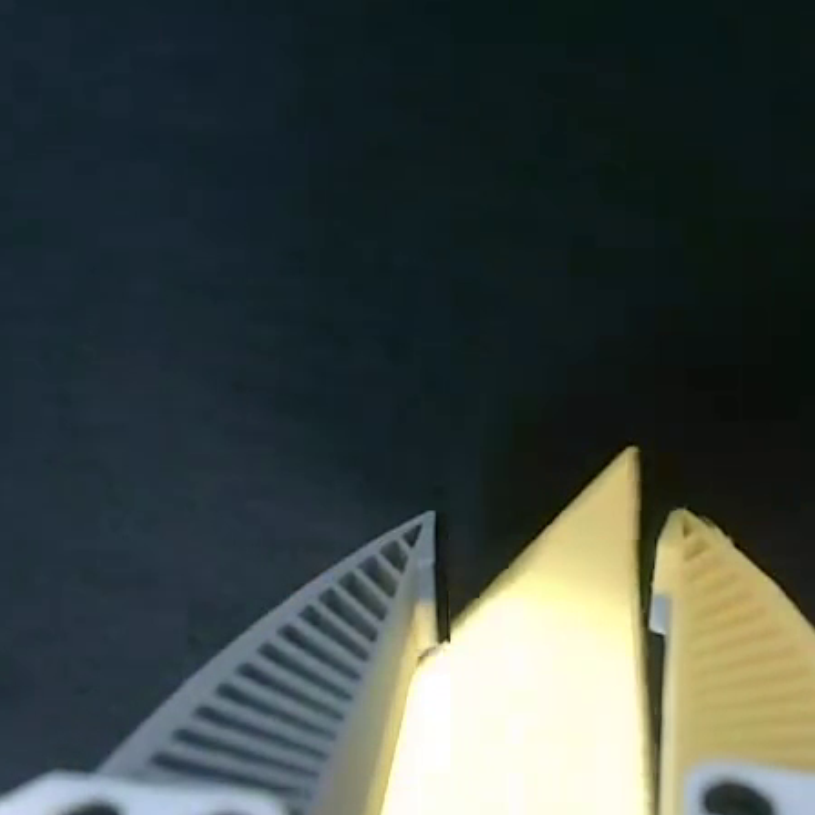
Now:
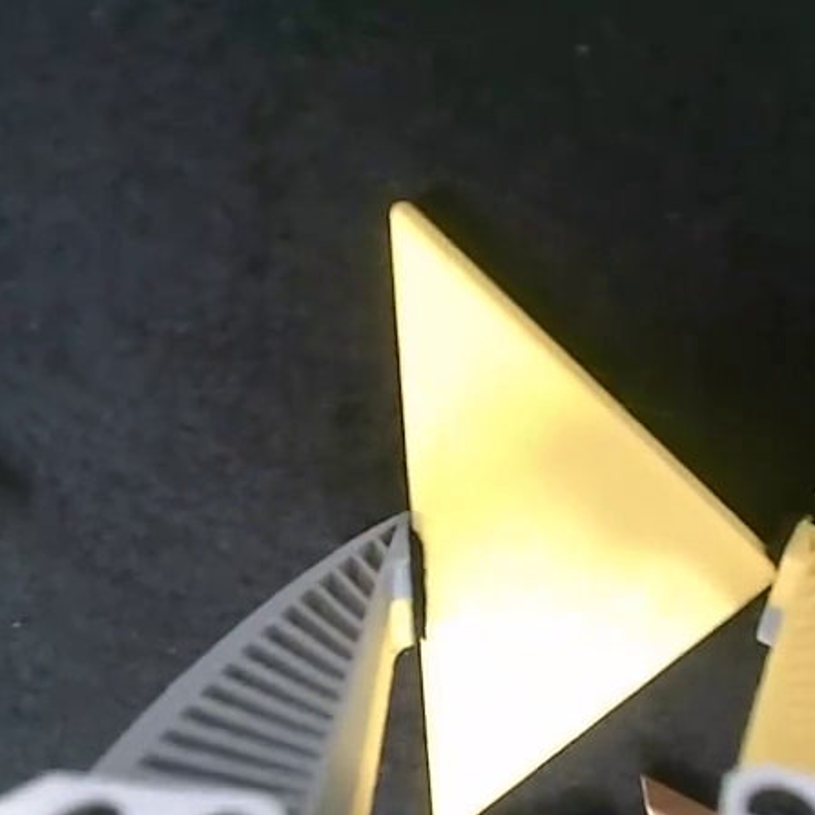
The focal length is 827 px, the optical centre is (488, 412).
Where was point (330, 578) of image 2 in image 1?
on the gripper
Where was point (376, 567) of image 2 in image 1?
on the gripper
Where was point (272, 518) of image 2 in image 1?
hidden
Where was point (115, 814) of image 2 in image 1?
on the gripper
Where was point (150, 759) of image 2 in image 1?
on the gripper
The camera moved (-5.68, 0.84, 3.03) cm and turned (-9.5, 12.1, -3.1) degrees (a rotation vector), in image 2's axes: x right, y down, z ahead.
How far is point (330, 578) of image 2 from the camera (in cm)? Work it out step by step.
In image 1: it moves with the camera, so can't triangulate
Depth ≈ 10.5 cm
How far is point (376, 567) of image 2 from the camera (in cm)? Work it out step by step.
In image 1: it moves with the camera, so can't triangulate
Depth ≈ 11.3 cm
